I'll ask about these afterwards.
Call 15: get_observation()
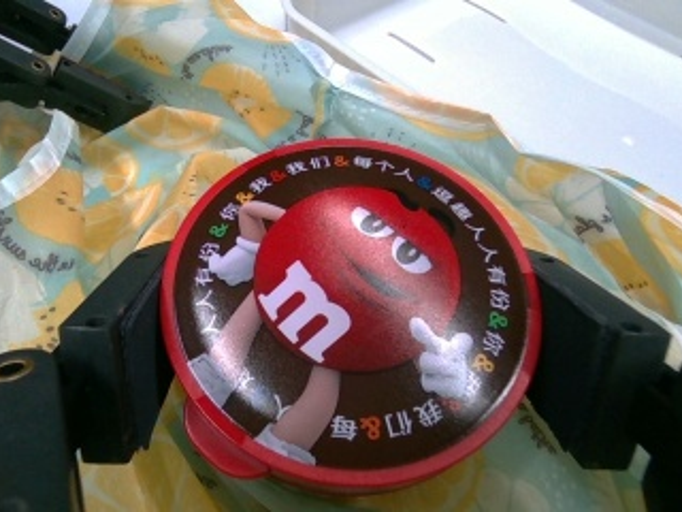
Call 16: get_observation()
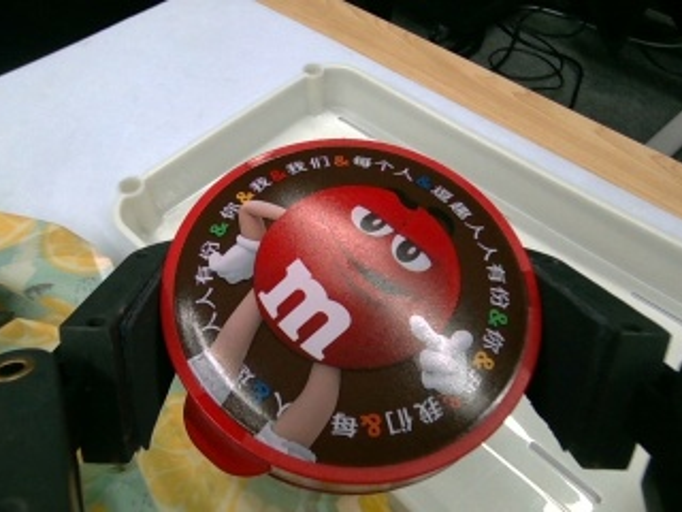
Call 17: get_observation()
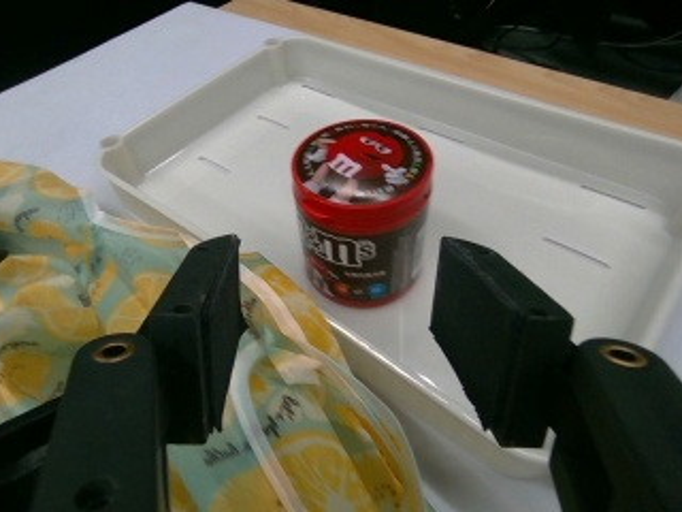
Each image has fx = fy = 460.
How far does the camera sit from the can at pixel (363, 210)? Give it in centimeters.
19.2 centimetres
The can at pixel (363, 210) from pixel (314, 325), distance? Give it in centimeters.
5.4 centimetres
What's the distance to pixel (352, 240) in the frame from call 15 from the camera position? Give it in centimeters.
9.0 centimetres
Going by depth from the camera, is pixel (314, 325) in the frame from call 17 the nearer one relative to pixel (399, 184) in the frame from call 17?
Yes
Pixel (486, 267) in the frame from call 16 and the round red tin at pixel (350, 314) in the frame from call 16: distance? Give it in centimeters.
2.8 centimetres
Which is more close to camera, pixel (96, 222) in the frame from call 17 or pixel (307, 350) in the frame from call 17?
Pixel (307, 350) in the frame from call 17
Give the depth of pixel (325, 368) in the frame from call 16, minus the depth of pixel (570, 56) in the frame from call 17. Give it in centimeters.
-164.6 centimetres
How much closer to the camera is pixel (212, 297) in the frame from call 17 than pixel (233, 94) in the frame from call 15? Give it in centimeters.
9.9 centimetres
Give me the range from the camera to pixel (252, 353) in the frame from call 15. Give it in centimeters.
7.8 centimetres
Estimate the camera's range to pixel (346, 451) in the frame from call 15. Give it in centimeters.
7.2 centimetres
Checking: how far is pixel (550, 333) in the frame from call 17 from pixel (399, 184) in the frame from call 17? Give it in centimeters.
12.8 centimetres
